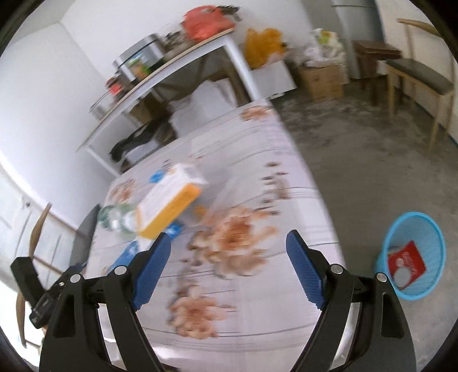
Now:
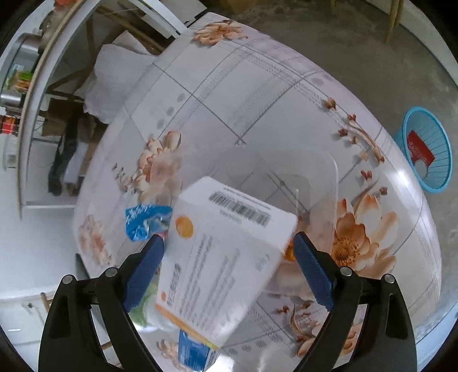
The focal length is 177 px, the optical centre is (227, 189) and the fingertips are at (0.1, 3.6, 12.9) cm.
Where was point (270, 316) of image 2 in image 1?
[176, 262]
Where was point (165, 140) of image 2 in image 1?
[197, 159]
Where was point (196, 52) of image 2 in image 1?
[237, 121]
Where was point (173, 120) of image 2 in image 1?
[206, 150]
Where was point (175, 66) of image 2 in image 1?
[226, 124]
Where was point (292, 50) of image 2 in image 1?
[285, 135]
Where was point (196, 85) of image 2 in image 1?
[226, 138]
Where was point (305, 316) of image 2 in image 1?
[192, 273]
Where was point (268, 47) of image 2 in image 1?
[269, 130]
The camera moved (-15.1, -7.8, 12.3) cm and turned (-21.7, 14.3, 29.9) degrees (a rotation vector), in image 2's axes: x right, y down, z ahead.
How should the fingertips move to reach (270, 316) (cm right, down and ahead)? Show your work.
In image 1: (176, 262)
Lens distortion: too large to triangulate
Estimated depth ≈ 15.4 cm
Right of the camera ≈ 4.8 cm
Down from the camera ≈ 14.2 cm
From the fingertips = (right, down, depth) - fingertips = (4.8, 14.2, 15.4) - (0.1, 3.6, 12.9) = (4.7, 10.6, 2.5) cm
Between the fingers? no
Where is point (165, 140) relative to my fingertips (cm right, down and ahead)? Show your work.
In image 1: (197, 159)
Lens distortion: small
With the camera's turn undone = (197, 159) rotated by (21.7, -14.3, -29.9) degrees = (109, 116)
Disparity in x = 109 - 165 = -56 px
Pixels from centre = 109 - 227 = -118 px
Depth = (focal length · move right - pixels from centre · move ahead) / disparity = (177 · (-15.1) - (-118) · 12.3) / (-56) = (-2672.7 - (-1451.4)) / (-56) = -1221.3 / (-56) = 21.8 cm
Right of the camera ≈ -8.2 cm
Down from the camera ≈ -6.4 cm
From the fingertips = (right, down, depth) - fingertips = (-8.2, -6.4, 21.8) - (0.1, 3.6, 12.9) = (-8.3, -10.0, 8.9) cm
Between the fingers? no
